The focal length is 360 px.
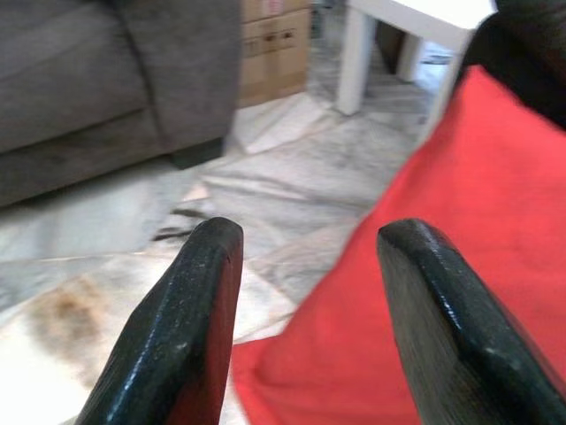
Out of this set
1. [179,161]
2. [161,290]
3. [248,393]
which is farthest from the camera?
[179,161]

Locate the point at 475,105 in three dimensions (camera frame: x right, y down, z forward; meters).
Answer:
(0.202, -0.112, 0.377)

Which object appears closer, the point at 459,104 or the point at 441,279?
the point at 441,279

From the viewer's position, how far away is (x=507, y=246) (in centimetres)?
32.8

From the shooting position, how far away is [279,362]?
0.526 meters

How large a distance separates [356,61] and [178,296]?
93.7 cm

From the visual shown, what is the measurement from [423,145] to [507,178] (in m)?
0.105

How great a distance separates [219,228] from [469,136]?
1.167 ft

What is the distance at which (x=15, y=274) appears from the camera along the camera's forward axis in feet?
2.380

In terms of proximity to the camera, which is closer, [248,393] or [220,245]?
[220,245]

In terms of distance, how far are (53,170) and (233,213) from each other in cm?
37.8

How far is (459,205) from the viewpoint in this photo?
1.185 ft

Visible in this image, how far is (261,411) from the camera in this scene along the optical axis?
1.777 ft

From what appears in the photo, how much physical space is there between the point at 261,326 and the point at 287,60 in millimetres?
714

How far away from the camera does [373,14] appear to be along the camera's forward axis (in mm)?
785

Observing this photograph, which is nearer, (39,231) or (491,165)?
(491,165)

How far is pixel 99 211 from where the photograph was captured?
82.3 centimetres

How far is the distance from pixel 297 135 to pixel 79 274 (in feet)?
2.006

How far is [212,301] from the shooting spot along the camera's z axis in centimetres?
6.4

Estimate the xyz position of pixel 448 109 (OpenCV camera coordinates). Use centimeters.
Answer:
(18.5, -11.5, 40.0)

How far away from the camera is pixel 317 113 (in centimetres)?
102.8

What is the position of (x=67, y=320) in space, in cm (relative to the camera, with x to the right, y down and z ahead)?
(-40.2, 20.3, 66.8)

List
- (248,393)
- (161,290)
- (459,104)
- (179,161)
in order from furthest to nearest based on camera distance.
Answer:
(179,161) → (248,393) → (459,104) → (161,290)
